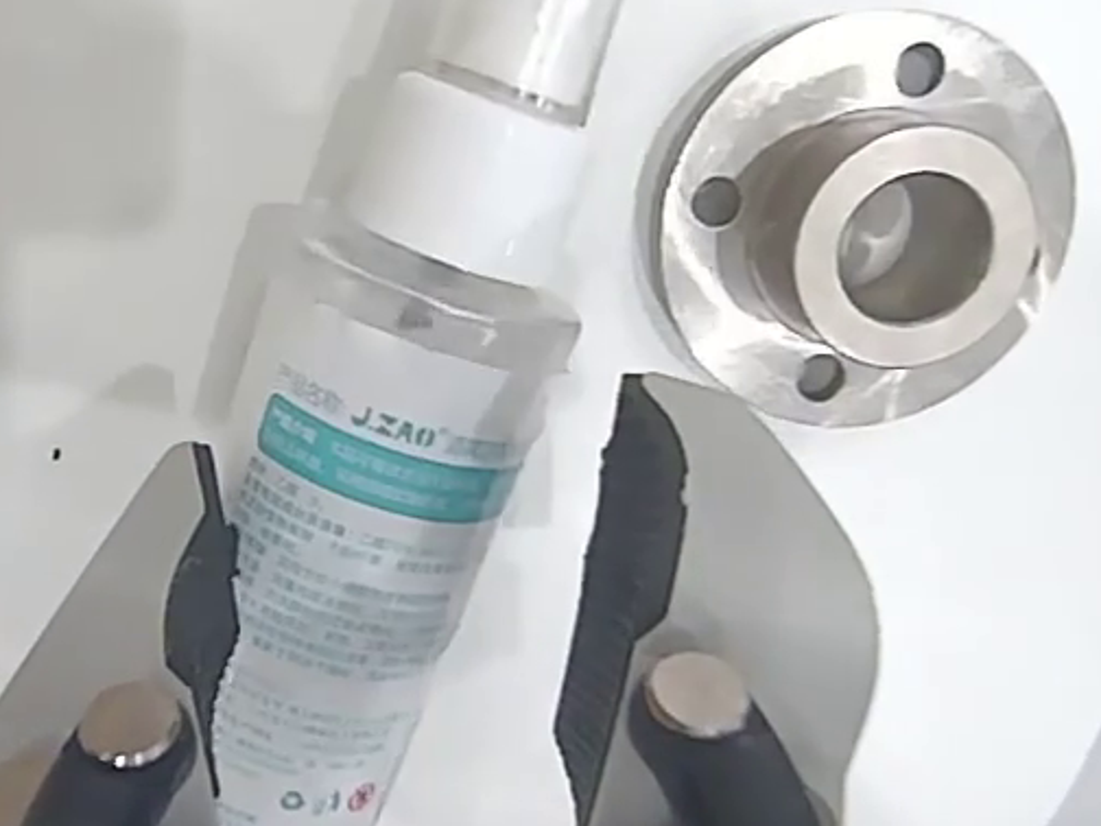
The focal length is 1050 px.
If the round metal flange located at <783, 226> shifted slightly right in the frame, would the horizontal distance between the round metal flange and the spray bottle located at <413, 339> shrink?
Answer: no
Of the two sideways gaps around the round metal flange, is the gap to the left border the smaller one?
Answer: no
